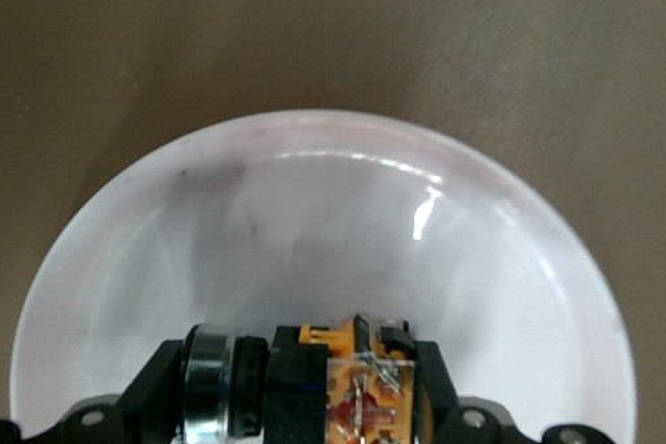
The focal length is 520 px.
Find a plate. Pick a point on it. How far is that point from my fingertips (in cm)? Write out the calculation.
Where the fingertips would meet: pixel (303, 366), depth ≈ 16.4 cm
Plate: pixel (264, 222), depth ≈ 15.9 cm
Ahead = object depth - fingertip depth = 15.9 - 16.4 = -0.5 cm
Right of the fingertips ≈ -1.2 cm
Down from the fingertips ≈ -4.6 cm
Total distance = sqrt(ahead^2 + right^2 + down^2) = sqrt((-0.5)^2 + (-1.2)^2 + (-4.6)^2) = 4.8 cm
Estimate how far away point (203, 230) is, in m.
0.160
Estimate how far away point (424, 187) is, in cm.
15.3
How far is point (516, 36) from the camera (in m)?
0.153
